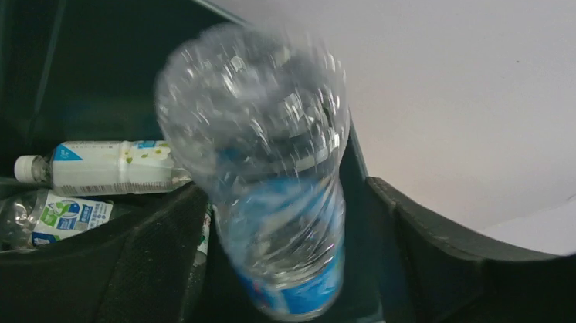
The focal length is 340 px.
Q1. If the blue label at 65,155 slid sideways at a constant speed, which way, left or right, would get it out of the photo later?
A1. Right.

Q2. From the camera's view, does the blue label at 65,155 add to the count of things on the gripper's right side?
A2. No.

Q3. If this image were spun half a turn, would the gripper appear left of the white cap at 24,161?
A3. Yes.

